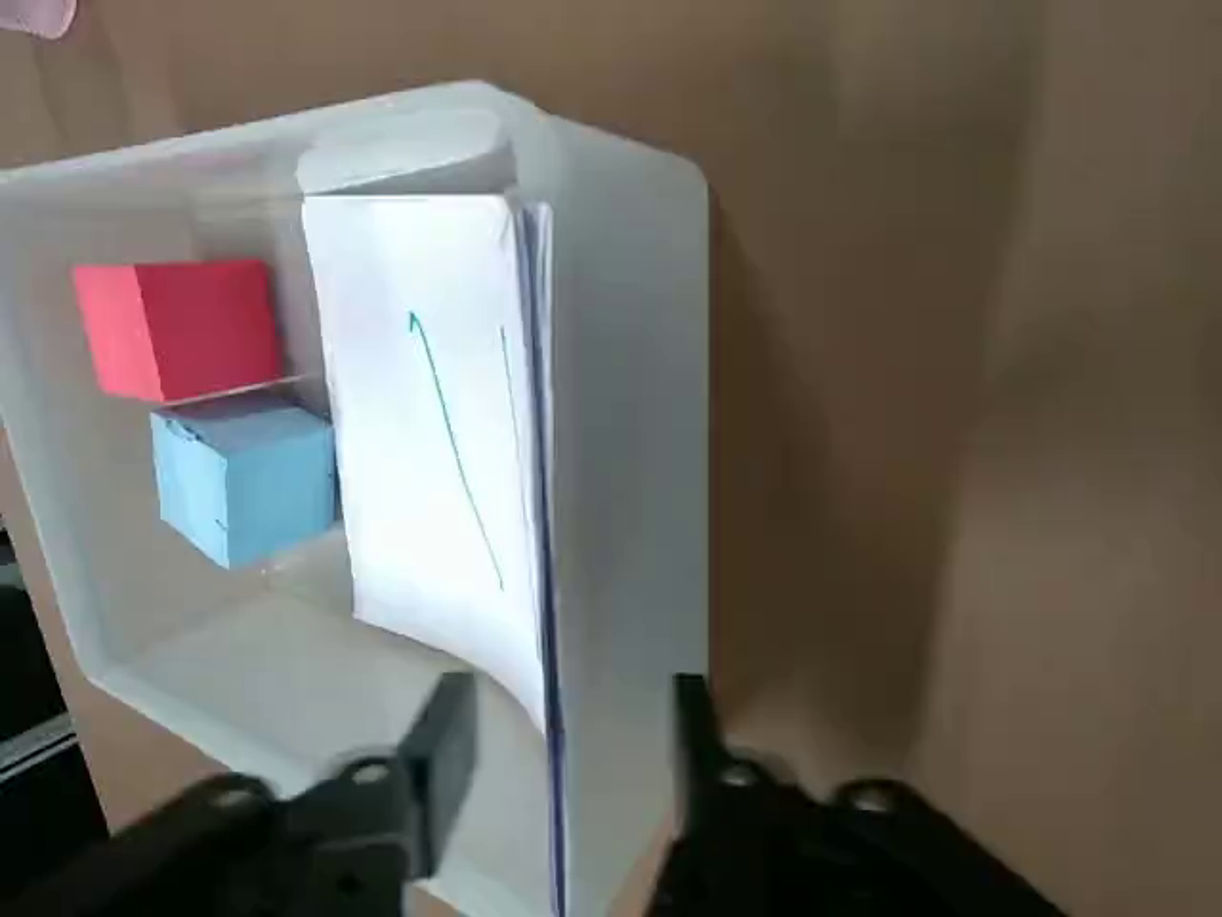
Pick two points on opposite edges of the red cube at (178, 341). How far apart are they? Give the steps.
Real size ≈ 6.0 cm
Endpoints: (176, 264), (181, 398)
Size in pixels = sqrt((181 - 176)^2 + (398 - 264)^2) = 134 px
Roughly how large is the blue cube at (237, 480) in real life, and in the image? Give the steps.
Real size ≈ 8.2 cm
Endpoints: (160, 490), (334, 468)
Size in pixels = sqrt((334 - 160)^2 + (490 - 468)^2) = 175 px
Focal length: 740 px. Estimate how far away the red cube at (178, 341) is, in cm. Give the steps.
Distance = focal length * real size / size in pixels = 740 * 6.0 / 134 = 33.1 cm
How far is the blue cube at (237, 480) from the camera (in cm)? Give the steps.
Distance = focal length * real size / size in pixels = 740 * 8.2 / 175 = 34.7 cm
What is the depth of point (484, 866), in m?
0.252
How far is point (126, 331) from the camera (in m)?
0.332
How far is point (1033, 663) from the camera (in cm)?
21.8
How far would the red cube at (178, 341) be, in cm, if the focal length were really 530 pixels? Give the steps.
Distance = focal length * real size / size in pixels = 530 * 6.0 / 134 = 23.7 cm
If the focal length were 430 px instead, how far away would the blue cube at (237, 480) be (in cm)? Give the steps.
Distance = focal length * real size / size in pixels = 430 * 8.2 / 175 = 20.1 cm
